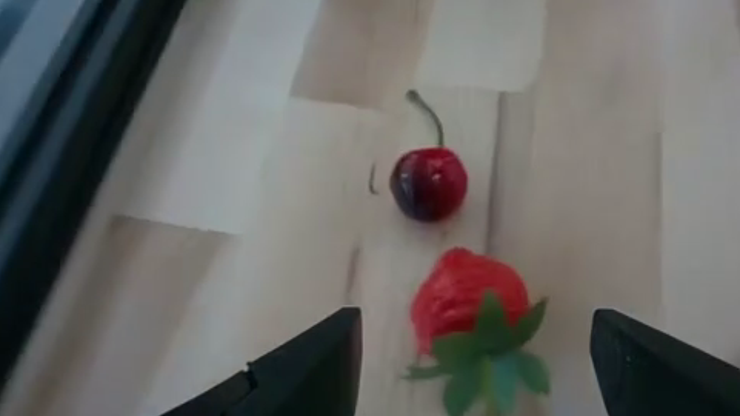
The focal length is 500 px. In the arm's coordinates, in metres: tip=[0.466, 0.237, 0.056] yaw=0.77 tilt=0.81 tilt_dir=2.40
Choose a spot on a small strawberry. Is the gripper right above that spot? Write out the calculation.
Small strawberry: at (476, 319)
Where the gripper would land: (478, 343)
Error right in the image: about -0.001 m
Error up in the image: about 0.005 m
Image right, in the arm's axes = (cos(yaw), sin(yaw)) = (cos(0.77), sin(0.77)) = (0.718, 0.696)
Image up, in the arm's axes = (-sin(yaw), cos(yaw)) = (-0.696, 0.718)
Move = error right * image right + error up * image up = -0.001 * (0.718, 0.696) + 0.005 * (-0.696, 0.718) = (-0.004, 0.003) m
Target = tip + move = (0.466, 0.237) + (-0.004, 0.003) = (0.462, 0.240) m
Distance to move = sqrt((-0.004)^2 + 0.003^2) = 0.005 m
Lined up (within 0.02 m)? 0.005 < 0.02, so yes
